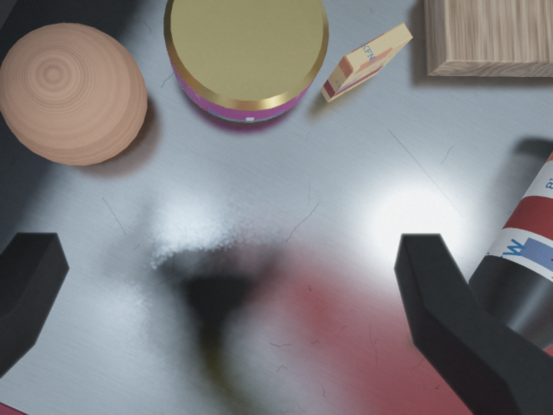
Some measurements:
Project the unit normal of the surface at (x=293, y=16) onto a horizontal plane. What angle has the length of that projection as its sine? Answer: approx. 0 deg
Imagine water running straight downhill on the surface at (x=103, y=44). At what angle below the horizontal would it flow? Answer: approx. 50 deg
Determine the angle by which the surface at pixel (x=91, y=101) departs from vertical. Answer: approx. 56 deg
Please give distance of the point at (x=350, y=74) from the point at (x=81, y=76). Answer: approx. 12.2 centimetres
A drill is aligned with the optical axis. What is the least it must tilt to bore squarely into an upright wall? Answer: approx. 83 deg
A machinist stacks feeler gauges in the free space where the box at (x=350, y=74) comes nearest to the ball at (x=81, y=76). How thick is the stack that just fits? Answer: approx. 9.5 centimetres
